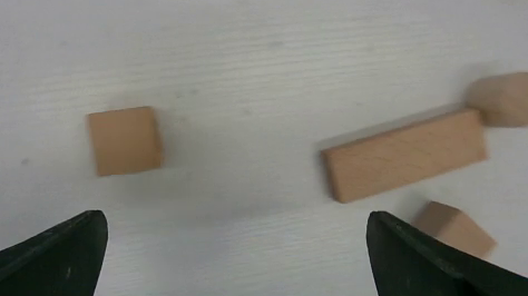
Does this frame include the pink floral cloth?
no
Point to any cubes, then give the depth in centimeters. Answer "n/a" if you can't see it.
[125, 139], 20.8 cm
